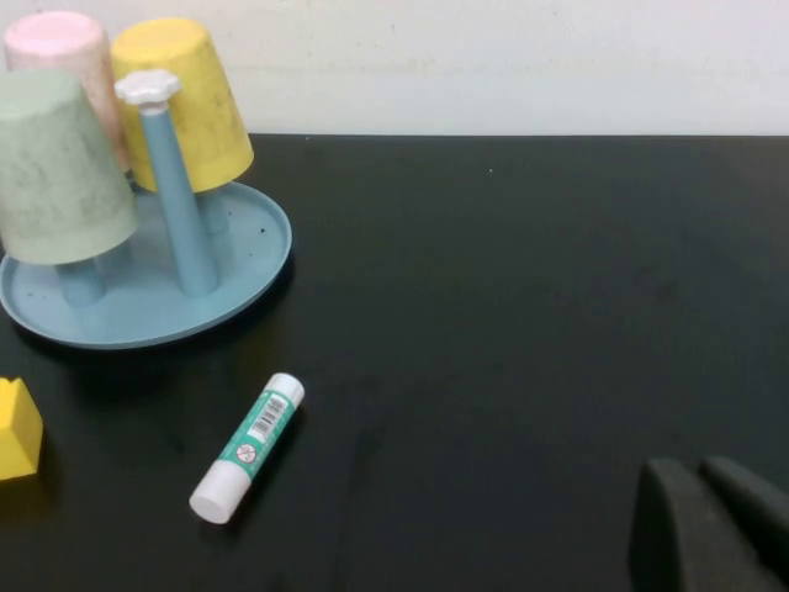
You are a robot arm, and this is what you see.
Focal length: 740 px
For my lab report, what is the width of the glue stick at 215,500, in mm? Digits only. 18
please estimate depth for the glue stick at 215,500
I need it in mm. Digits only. 327
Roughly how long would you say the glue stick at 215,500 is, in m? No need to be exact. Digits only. 0.08
